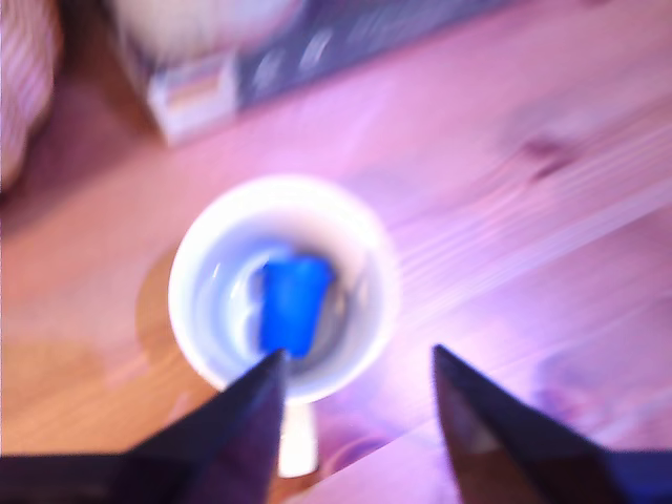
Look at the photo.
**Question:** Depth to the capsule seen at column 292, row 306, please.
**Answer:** ~0.213 metres

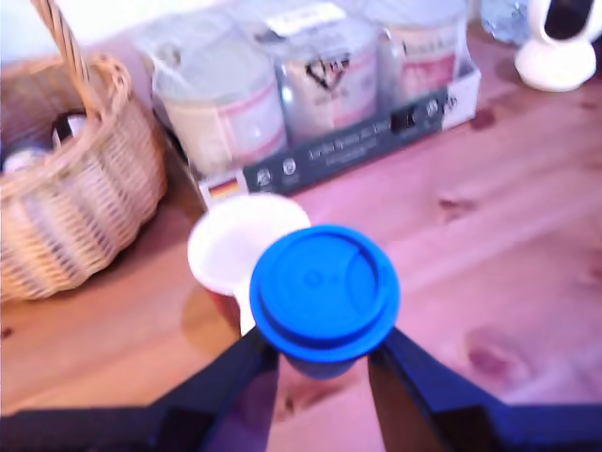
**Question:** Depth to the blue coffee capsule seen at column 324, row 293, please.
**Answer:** ~0.097 metres

